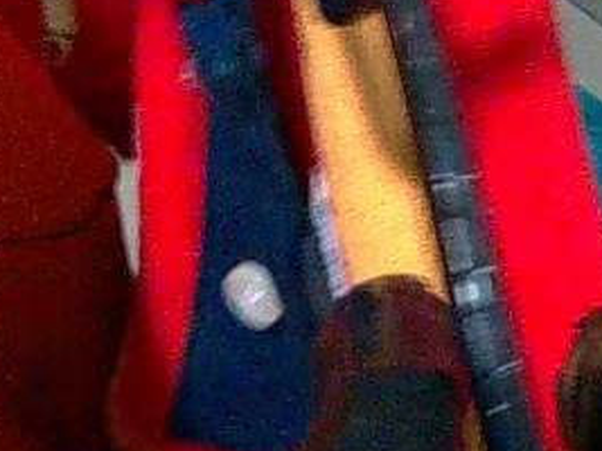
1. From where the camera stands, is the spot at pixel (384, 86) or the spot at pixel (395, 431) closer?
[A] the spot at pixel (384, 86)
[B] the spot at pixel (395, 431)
B
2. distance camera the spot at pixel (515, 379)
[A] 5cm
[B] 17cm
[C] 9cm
C
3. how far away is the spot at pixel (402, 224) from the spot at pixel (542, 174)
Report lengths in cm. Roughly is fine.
3cm
